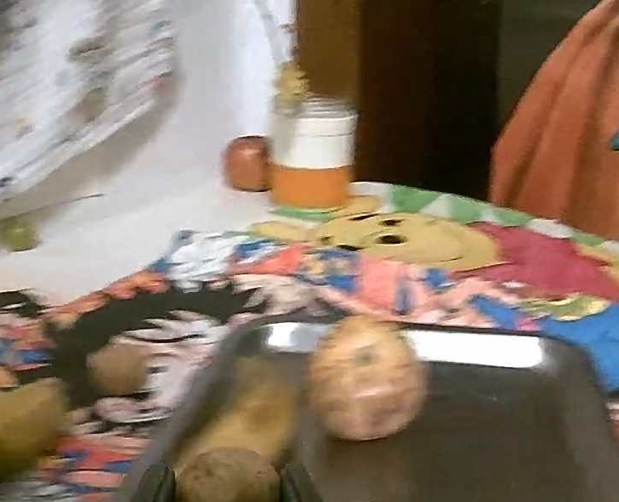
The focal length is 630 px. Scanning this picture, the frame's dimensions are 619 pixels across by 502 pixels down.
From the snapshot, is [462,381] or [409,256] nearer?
[462,381]

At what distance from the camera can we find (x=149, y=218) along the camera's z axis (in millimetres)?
583

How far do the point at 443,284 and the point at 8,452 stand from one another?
27.5 cm

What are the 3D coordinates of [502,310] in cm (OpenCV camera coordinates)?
(11.7, 3.3, 37.0)

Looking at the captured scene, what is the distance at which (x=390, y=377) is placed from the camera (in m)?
0.26

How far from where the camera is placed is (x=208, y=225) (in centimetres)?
57.0

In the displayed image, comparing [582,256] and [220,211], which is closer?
[582,256]

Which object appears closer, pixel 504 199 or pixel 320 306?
pixel 320 306

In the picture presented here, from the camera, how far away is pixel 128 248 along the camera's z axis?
51.1cm

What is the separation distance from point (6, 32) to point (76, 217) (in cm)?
18.6

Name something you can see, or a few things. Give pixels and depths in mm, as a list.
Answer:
- brown kiwi-like fruit [225,501]: 118 mm
- orange-white jar [312,151]: 592 mm
- melon [366,376]: 257 mm
- apple [247,161]: 661 mm
- green fruit [14,233]: 486 mm

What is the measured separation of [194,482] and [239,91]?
64.7 centimetres

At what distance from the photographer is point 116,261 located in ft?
1.58

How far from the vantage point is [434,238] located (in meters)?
0.55

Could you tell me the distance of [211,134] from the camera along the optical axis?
69.3 centimetres

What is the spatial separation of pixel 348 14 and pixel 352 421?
0.50 m

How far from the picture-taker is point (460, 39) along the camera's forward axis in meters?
0.80

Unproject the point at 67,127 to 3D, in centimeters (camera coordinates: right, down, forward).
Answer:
(-19.6, -10.6, 49.3)
